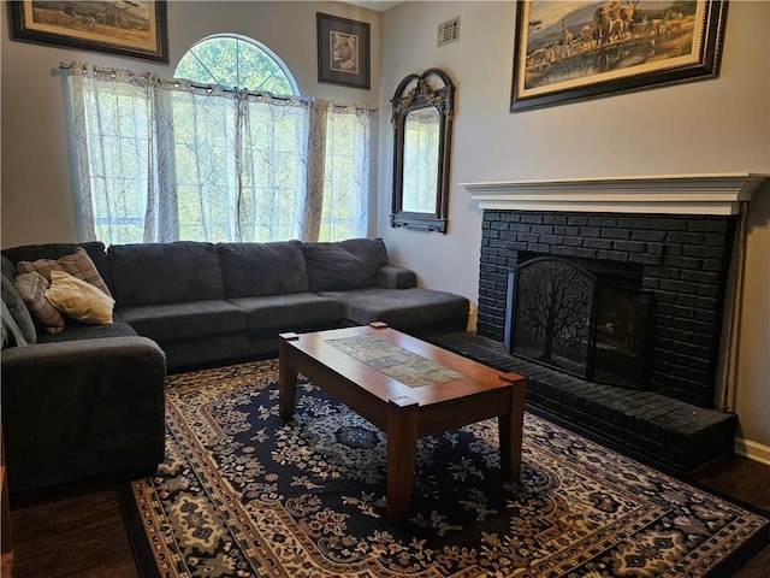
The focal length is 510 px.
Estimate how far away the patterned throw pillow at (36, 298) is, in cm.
281.8
